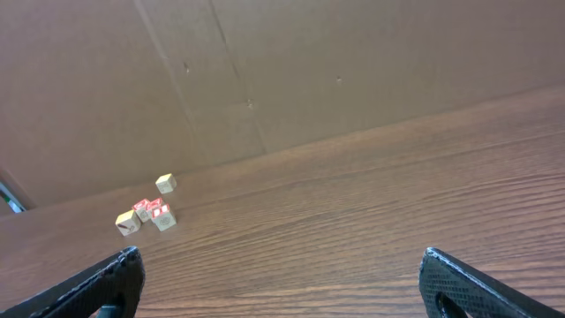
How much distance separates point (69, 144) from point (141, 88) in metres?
0.294

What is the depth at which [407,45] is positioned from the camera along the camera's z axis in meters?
0.519

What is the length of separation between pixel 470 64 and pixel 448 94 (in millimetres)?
61

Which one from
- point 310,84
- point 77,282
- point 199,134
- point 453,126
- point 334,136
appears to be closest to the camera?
point 77,282

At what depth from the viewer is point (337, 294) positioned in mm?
287

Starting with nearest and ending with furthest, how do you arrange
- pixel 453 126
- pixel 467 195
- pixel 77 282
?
pixel 77 282 < pixel 467 195 < pixel 453 126

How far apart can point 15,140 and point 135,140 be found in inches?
14.44

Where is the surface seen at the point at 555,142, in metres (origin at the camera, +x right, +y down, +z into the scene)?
(0.371, -0.020, 0.382)

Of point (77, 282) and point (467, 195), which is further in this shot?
point (467, 195)

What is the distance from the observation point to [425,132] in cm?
51.7

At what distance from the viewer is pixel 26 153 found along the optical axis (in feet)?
2.570

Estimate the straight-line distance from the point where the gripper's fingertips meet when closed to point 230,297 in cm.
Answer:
26.9

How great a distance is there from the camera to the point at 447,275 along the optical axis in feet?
0.260

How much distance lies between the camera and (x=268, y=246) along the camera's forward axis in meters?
0.380

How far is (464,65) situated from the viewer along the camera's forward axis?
0.523 m

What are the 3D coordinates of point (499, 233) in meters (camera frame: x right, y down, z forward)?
(0.223, 0.077, 0.289)

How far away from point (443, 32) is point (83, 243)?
2.547ft

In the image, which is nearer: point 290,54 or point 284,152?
point 290,54

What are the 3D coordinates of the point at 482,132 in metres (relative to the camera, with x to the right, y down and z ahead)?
(0.326, -0.040, 0.458)

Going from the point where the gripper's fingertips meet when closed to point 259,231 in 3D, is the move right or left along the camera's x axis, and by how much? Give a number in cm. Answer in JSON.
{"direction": "left", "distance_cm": 2.9}

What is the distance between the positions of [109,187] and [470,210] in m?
0.836

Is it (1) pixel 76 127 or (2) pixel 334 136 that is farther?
(1) pixel 76 127

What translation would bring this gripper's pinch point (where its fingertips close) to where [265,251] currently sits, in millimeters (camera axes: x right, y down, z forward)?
(-19, 88, 280)

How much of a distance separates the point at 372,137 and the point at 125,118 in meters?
0.560

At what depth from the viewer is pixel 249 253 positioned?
1.250ft

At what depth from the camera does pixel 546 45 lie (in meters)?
0.492

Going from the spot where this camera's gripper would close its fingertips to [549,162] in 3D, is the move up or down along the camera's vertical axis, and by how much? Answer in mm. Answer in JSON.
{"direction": "up", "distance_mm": 28}
